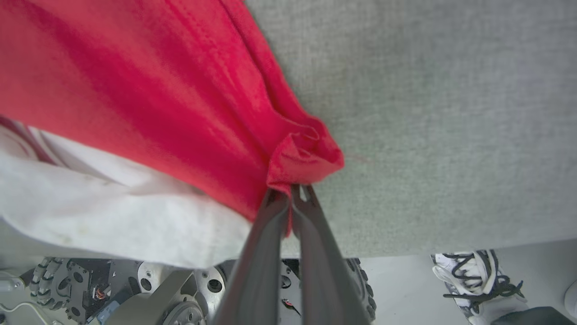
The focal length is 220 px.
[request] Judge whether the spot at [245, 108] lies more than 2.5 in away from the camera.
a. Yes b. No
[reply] a
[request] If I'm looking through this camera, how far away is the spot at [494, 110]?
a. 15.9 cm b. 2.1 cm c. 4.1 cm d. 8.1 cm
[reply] d
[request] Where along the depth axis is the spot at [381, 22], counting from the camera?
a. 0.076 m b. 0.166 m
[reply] a
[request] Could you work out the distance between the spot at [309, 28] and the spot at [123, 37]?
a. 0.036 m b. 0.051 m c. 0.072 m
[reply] c
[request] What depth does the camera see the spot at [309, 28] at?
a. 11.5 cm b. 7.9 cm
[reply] b
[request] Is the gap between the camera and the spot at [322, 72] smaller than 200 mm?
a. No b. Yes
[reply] b
